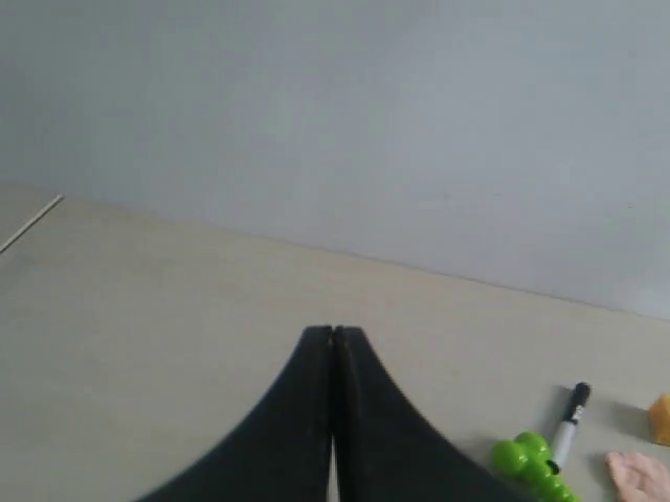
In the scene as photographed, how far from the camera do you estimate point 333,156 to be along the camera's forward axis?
2.143 ft

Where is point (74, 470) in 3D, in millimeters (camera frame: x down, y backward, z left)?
(187, -401, 199)

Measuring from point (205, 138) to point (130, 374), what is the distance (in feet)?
0.99

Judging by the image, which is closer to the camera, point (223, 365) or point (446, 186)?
point (223, 365)

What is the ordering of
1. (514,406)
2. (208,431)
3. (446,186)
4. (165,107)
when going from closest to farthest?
(208,431) < (514,406) < (165,107) < (446,186)

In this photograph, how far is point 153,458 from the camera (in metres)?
0.42

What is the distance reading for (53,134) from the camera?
2.186 ft

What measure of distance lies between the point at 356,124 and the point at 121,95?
284mm

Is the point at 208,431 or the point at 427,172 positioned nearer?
the point at 208,431

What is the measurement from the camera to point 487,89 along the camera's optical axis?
1.915 ft

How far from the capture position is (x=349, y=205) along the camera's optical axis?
27.45 inches

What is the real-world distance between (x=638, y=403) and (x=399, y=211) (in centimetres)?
35.4

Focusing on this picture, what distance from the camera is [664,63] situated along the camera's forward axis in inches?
21.66

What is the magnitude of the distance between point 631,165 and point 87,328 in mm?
645

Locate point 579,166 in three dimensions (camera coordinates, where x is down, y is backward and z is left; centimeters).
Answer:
(-7.5, -63.9, -30.3)

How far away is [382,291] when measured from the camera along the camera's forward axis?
675 mm

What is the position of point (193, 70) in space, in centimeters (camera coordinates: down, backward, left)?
(-18.1, -59.6, 16.1)

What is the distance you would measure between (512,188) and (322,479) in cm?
65.1

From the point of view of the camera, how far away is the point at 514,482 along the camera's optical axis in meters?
0.46

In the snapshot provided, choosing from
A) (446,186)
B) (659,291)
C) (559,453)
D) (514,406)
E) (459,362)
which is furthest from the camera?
(659,291)

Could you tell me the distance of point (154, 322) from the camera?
1.798 feet

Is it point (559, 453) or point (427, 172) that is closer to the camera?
point (559, 453)

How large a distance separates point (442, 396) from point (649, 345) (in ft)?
1.11
